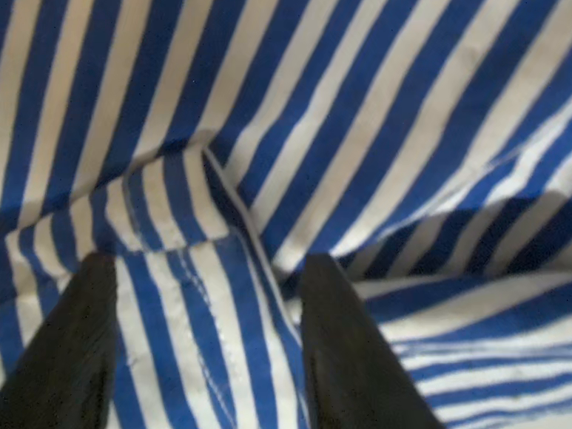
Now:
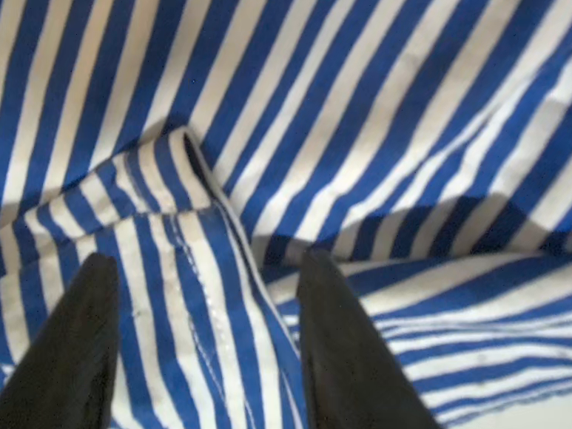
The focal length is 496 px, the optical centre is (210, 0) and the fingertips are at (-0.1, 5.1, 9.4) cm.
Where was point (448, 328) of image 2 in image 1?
[485, 351]
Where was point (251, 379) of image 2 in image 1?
[266, 410]
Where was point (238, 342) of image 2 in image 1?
[254, 374]
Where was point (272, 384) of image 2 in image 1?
[290, 415]
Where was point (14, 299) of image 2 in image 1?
out of view
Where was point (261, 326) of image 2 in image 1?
[280, 355]
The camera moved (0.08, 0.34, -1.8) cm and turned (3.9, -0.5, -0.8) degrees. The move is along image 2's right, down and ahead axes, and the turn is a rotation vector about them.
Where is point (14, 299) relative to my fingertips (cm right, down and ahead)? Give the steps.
Match in image 1: out of view, so can't triangulate
Depth ≈ 13.3 cm
Right of the camera ≈ -5.3 cm
Down from the camera ≈ 7.5 cm
From the fingertips = (right, down, depth) - fingertips = (-5.3, 7.5, 13.3) - (-0.1, 5.1, 9.4) = (-5.2, 2.4, 3.9) cm
Is that point where the fingertips would close? no
